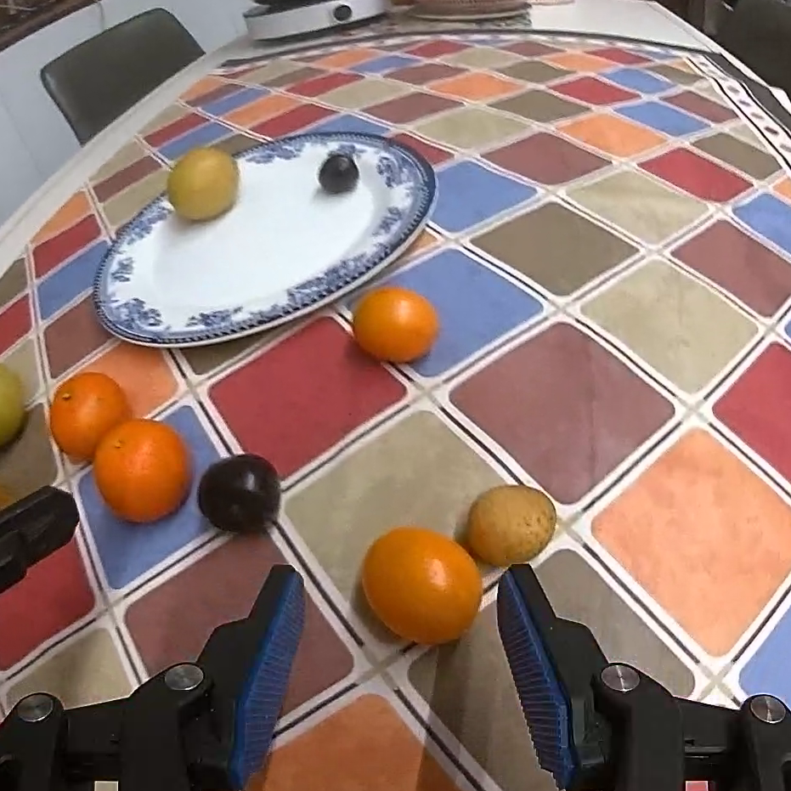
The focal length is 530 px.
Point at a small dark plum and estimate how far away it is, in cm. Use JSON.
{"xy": [239, 490], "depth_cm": 16.8}
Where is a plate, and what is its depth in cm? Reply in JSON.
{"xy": [296, 245], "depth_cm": 27.3}
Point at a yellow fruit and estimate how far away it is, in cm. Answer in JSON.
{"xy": [201, 183], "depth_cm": 28.2}
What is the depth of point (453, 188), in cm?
29.0
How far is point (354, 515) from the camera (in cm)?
18.0
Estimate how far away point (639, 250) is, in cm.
24.0
